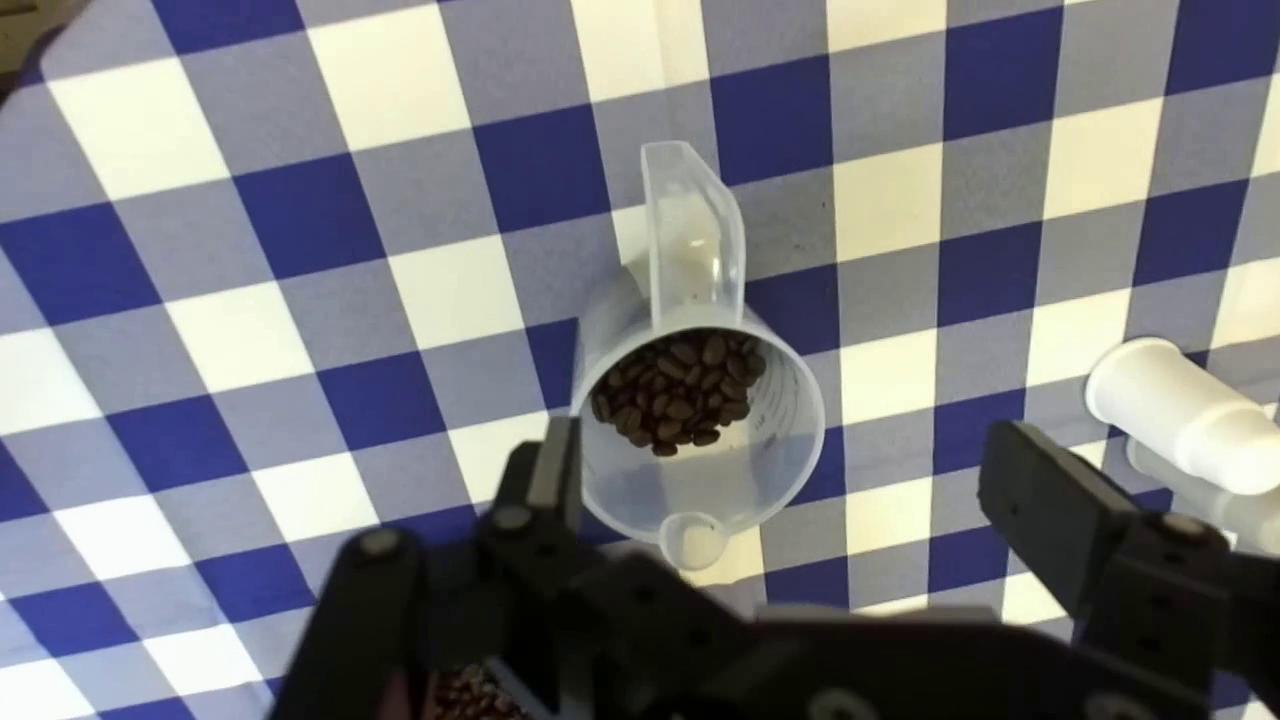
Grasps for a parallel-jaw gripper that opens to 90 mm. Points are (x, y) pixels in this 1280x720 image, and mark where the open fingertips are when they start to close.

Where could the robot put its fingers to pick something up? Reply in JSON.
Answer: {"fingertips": [[562, 382], [811, 338]]}

